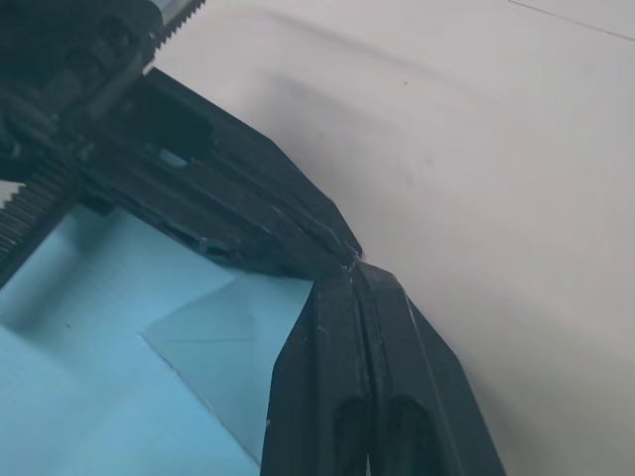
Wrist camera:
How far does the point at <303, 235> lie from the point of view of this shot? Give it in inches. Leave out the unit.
3.7
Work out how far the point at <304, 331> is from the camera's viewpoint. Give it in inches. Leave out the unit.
2.7
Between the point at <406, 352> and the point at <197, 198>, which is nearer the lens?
point at <406, 352>
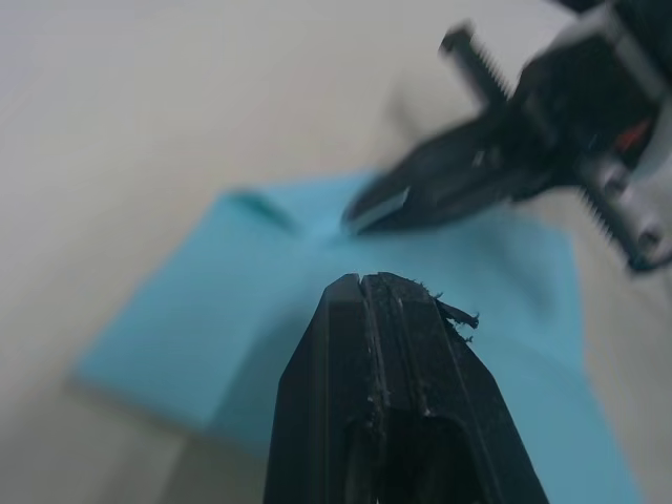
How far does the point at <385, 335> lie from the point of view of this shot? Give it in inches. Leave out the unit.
2.6
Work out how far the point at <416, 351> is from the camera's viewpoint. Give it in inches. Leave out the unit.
2.5
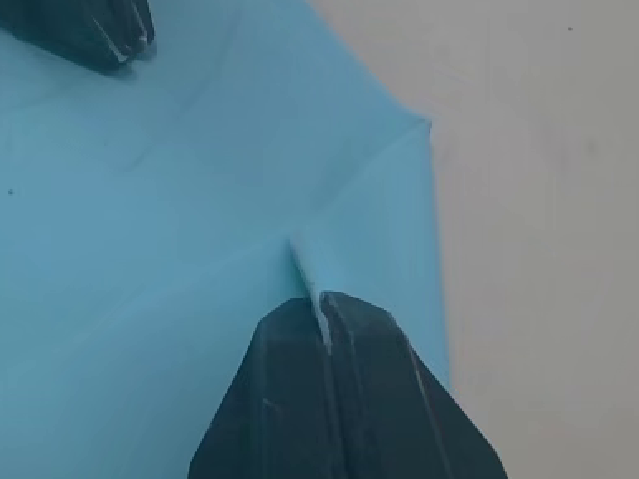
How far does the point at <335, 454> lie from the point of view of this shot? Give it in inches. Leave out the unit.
2.5
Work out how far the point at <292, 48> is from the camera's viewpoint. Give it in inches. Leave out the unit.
5.4
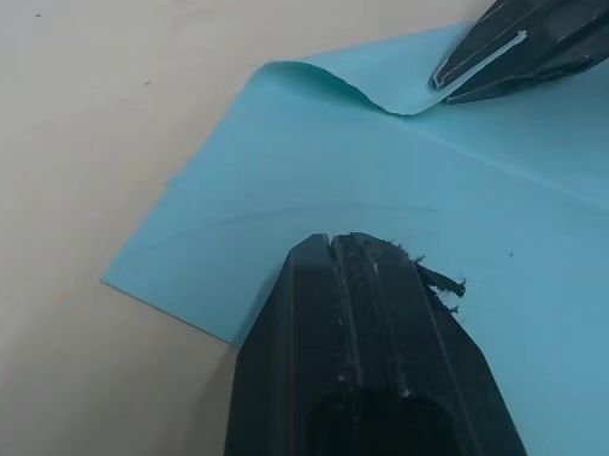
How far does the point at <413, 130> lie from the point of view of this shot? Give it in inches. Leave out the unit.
5.1
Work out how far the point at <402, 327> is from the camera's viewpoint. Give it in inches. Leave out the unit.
2.5
